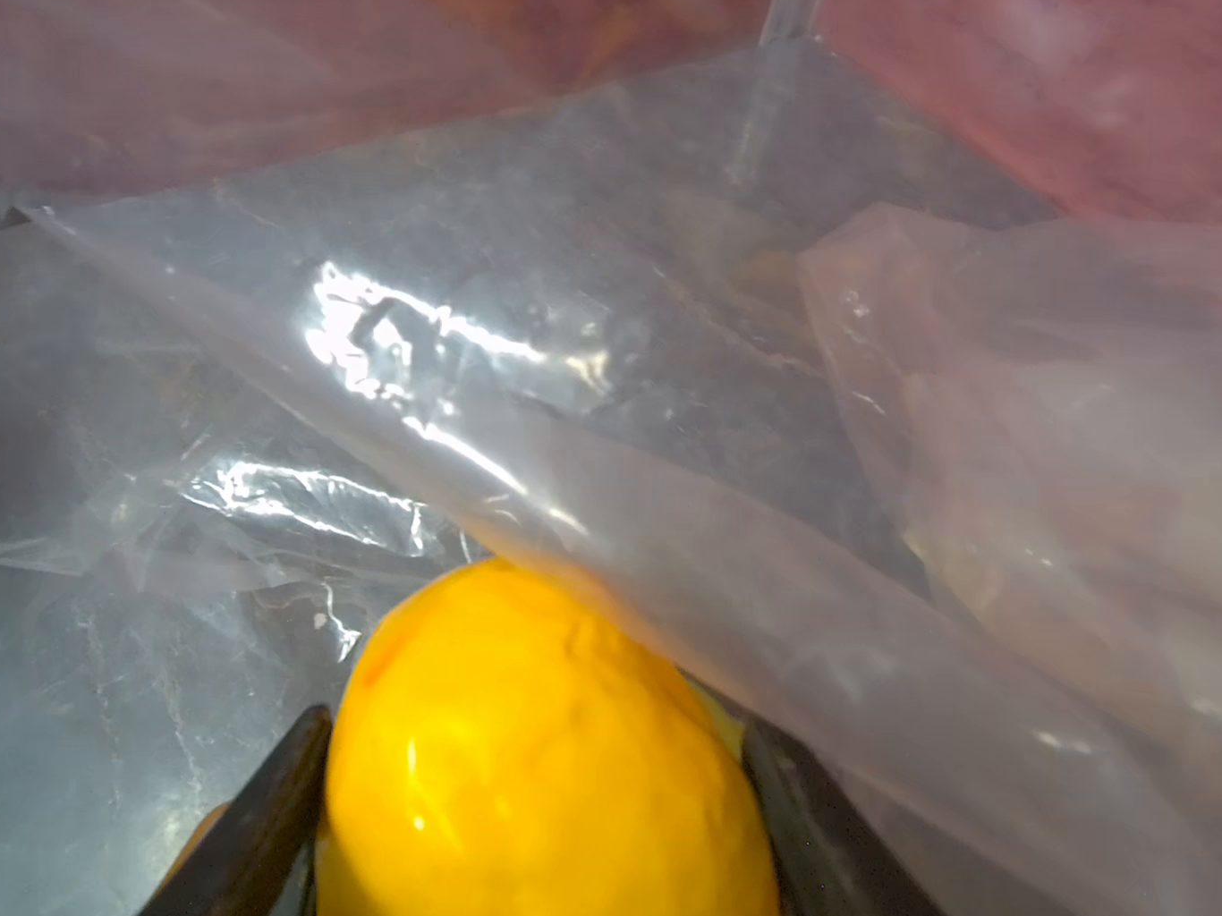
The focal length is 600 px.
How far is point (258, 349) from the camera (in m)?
0.351
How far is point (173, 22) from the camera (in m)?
0.423
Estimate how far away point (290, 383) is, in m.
0.338
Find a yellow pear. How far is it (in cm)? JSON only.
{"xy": [530, 714], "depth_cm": 7.3}
